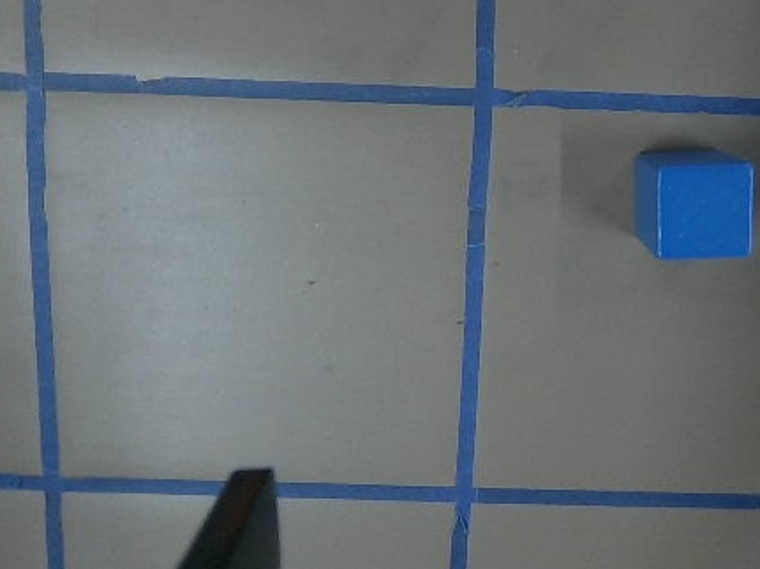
left or right from the gripper to the blue block at 693,194: right
Wrist camera up/down from the gripper axis toward the blue block at 693,194: up
the blue block at 693,194 forward distance from tips along the gripper's pointing direction (inches): 10.1
